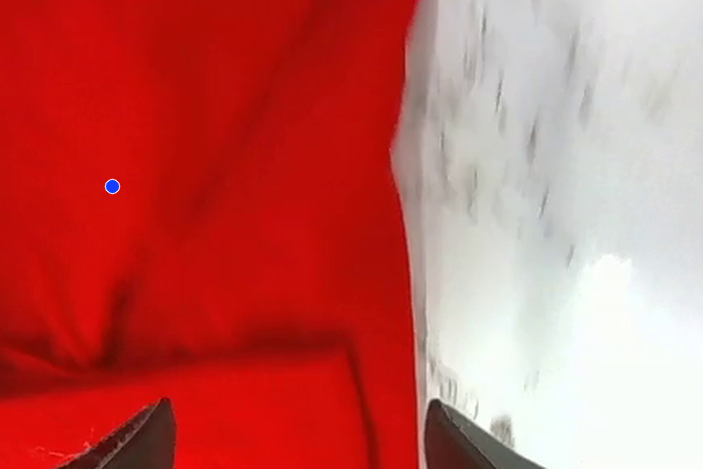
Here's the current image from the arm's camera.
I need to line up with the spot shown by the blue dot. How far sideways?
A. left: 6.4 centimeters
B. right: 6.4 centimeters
A. left: 6.4 centimeters
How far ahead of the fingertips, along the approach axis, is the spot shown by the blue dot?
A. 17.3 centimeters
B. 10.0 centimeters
B. 10.0 centimeters
